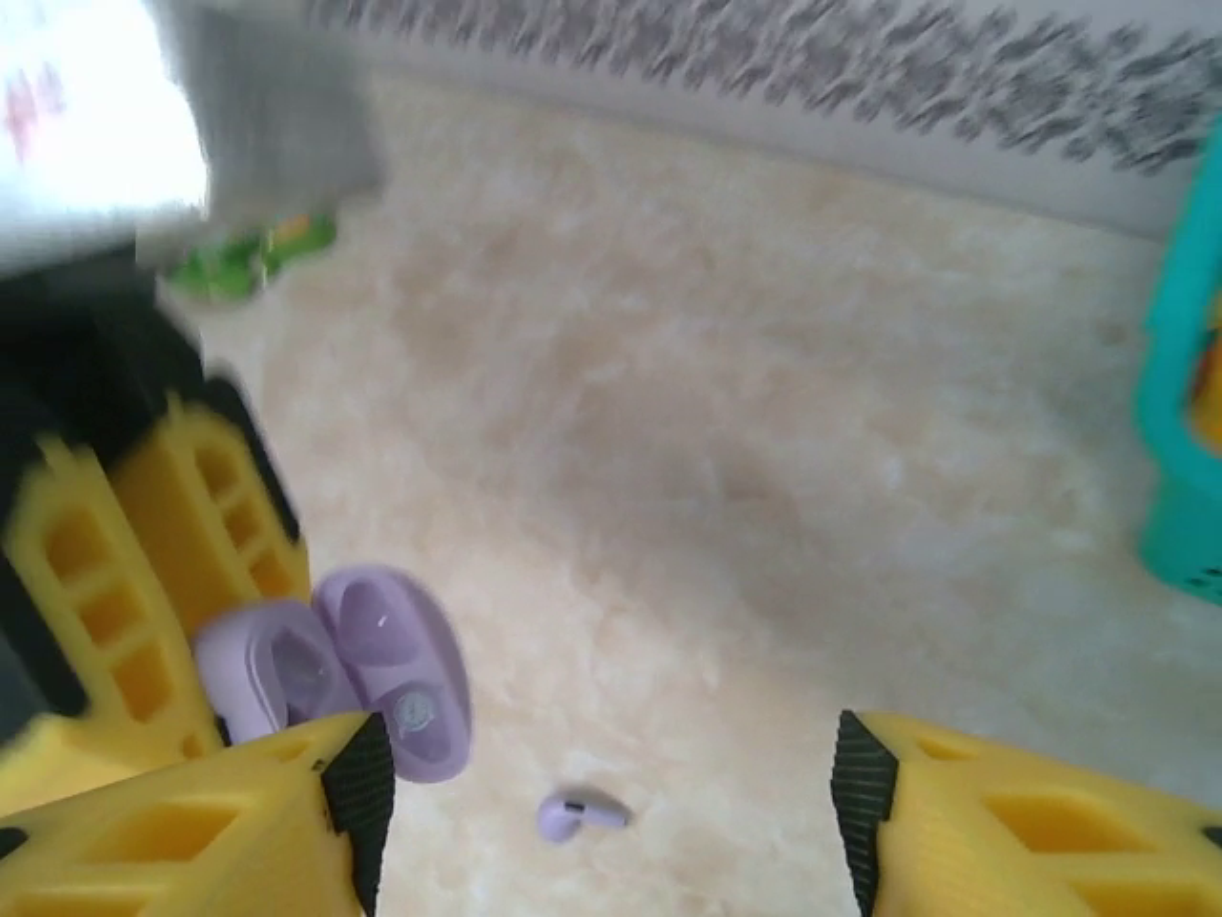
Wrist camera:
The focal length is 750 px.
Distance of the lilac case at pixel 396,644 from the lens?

About 14 centimeters

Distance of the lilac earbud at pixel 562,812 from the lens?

About 27 centimeters

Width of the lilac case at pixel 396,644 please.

About 2 centimeters

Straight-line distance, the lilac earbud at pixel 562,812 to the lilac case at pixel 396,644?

About 16 centimeters

